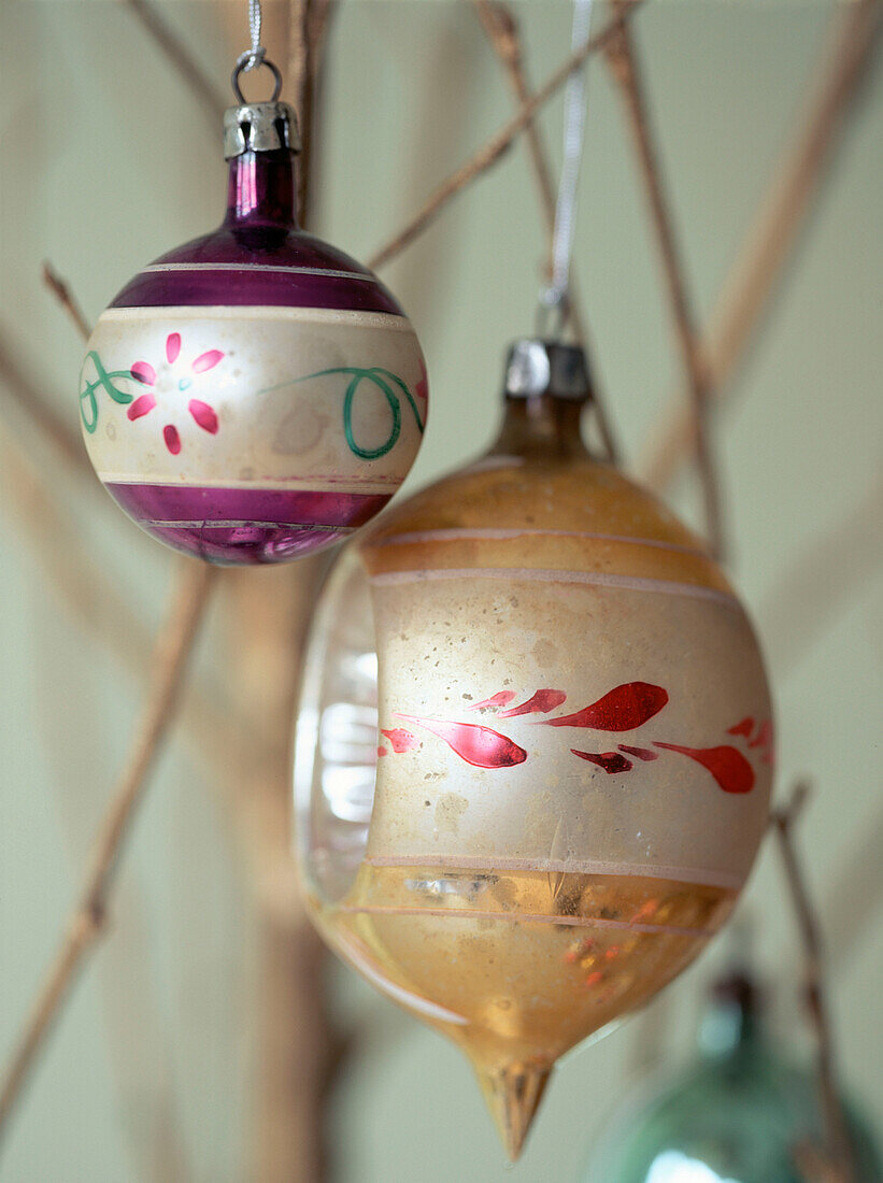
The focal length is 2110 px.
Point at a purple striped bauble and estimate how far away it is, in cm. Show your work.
Pixel: (254, 385)
Opposite edges: (236, 563), (282, 104)
Apparent span = √((282 − 236)² + (563 − 104)²) = 461 px
Actual span ≈ 5.6 cm
Distance = focal length × actual span ÷ apparent span = 2110 × 5.6 ÷ 461 = 25.6 cm
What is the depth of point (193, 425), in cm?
25.5
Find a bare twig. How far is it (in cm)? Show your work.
Pixel: (673, 274)
Opposite edges: (616, 4), (721, 554)
Apparent span = √((721 − 616)² + (554 − 4)²) = 560 px
Actual span ≈ 9.5 cm
Distance = focal length × actual span ÷ apparent span = 2110 × 9.5 ÷ 560 = 35.8 cm
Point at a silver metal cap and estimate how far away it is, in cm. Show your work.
Pixel: (546, 370)
Opposite edges: (506, 365), (588, 378)
Apparent span = √((588 − 506)² + (378 − 365)²) = 83 px
Actual span ≈ 1.2 cm
Distance = focal length × actual span ÷ apparent span = 2110 × 1.2 ÷ 83 = 30.5 cm
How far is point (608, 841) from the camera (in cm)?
27.1
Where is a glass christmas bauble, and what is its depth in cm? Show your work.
Pixel: (531, 744)
Opposite edges: (508, 1146), (550, 347)
Apparent span = √((550 − 508)² + (1146 − 347)²) = 800 px
Actual span ≈ 10.5 cm
Distance = focal length × actual span ÷ apparent span = 2110 × 10.5 ÷ 800 = 27.7 cm
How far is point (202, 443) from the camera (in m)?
0.255
